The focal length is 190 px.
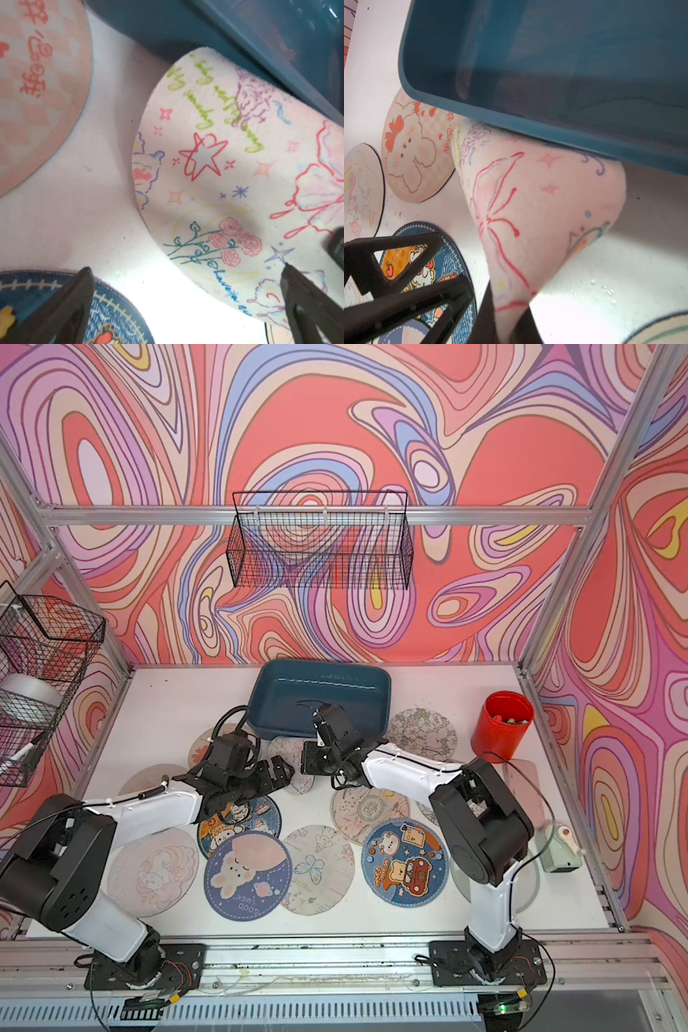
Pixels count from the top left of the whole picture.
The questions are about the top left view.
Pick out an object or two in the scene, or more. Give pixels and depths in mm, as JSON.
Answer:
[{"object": "pale coaster", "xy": [237, 166], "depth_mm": 98}]

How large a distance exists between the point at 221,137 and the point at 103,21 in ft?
0.34

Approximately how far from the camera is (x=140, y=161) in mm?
118

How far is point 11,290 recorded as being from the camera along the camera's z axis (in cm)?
10.0

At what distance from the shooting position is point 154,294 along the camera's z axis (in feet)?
0.44

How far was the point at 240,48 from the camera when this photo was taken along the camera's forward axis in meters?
0.09

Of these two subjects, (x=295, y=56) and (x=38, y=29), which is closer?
(x=38, y=29)

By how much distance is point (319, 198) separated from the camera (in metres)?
0.09

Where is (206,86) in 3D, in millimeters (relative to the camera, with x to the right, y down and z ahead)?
(18, -42, 99)

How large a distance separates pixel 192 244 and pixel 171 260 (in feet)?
0.08

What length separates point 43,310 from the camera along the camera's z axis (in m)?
0.07

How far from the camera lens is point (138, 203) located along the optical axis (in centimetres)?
12.6

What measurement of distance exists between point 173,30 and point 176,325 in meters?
0.18

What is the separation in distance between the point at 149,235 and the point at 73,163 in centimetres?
6.4

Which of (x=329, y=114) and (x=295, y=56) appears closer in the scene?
(x=329, y=114)

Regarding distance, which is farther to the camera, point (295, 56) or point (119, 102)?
point (295, 56)

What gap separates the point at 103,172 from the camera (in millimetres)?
122

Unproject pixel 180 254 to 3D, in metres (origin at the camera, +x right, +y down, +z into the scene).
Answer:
(0.006, 0.052, 0.130)
